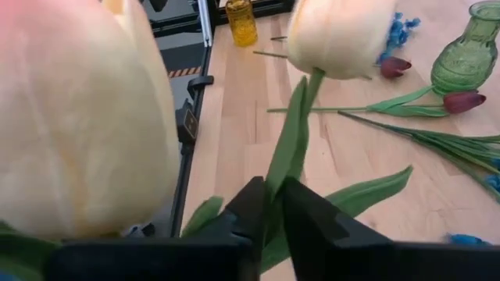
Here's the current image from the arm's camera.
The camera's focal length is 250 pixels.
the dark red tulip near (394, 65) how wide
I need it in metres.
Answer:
That'd be about 0.050 m.
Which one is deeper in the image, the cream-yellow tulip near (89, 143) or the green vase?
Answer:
The green vase is deeper.
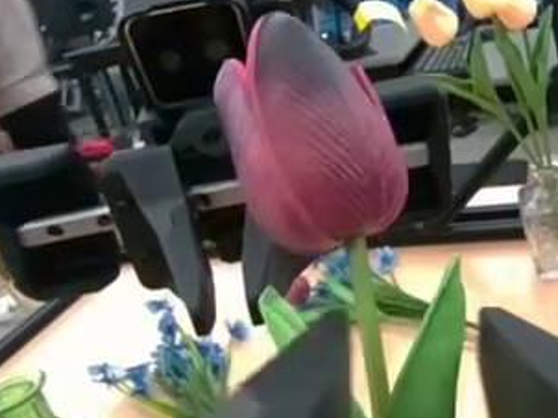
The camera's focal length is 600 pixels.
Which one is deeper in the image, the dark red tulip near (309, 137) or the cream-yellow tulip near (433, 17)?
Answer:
The cream-yellow tulip is deeper.
